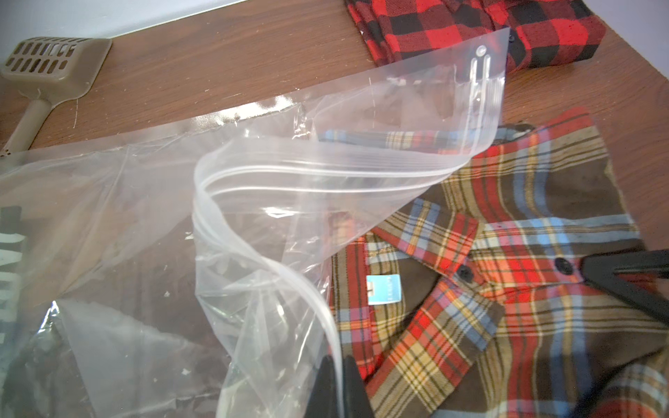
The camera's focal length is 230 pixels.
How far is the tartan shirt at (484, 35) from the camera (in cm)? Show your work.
Actual size ≈ 29.5 cm
Edges: (362, 35), (603, 35)
Size in the image = 603 - 362 = 241 px
Distance from the camera = focal length × actual size / size in the image = 230 × 29.5 / 241 = 28.2 cm
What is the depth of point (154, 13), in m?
0.332
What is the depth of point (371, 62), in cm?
31.2
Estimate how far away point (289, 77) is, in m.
0.305
